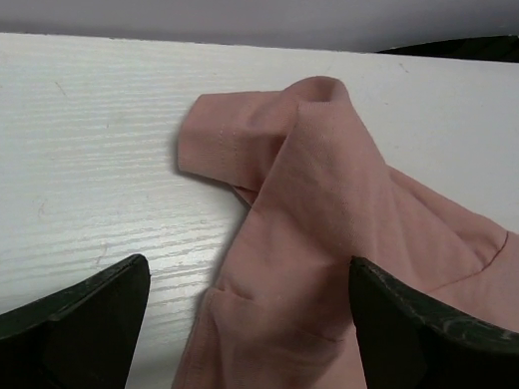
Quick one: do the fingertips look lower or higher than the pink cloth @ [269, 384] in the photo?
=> higher
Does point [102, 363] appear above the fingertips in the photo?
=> no
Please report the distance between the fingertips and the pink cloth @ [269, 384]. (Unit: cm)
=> 4.8 cm
